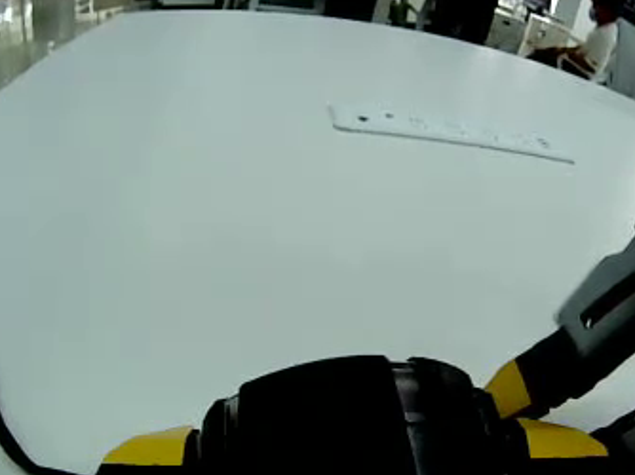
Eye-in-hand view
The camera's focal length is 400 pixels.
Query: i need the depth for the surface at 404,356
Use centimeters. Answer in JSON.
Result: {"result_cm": 18.0}
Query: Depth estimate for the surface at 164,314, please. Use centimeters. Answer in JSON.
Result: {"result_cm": 18.4}
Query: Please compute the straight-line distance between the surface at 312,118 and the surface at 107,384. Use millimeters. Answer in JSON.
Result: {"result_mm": 279}
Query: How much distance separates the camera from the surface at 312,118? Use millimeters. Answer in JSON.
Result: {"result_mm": 355}
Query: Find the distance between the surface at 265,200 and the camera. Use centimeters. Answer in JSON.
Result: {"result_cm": 25.7}
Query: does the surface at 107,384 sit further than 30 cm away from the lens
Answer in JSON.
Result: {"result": false}
